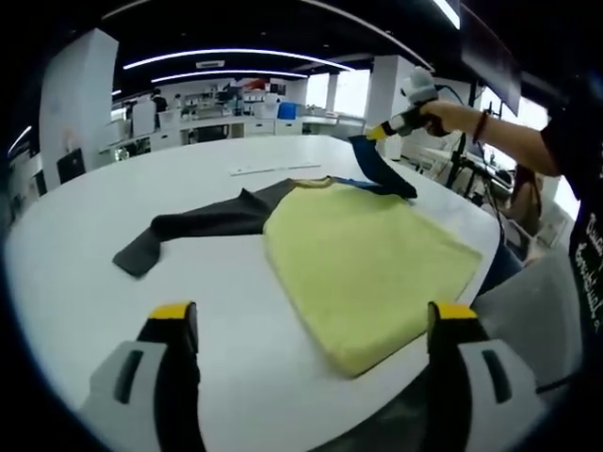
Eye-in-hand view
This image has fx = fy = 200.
(1) So how far away from us is the spot at [332, 99] in this picture in inches? Return JSON.
Solution: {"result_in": 237.2}
(2) So how far away from us is the spot at [446, 229] in this picture in inches? Return JSON.
Solution: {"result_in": 15.2}
(3) Tell me the distance from the viewpoint to the garment located at [363, 260]. (Unit: inches) Return JSON.
Solution: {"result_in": 11.1}
(4) Along the optical axis, what's the offset from the spot at [270, 226] to the spot at [339, 117] in inches? Return JSON.
Solution: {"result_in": 92.0}
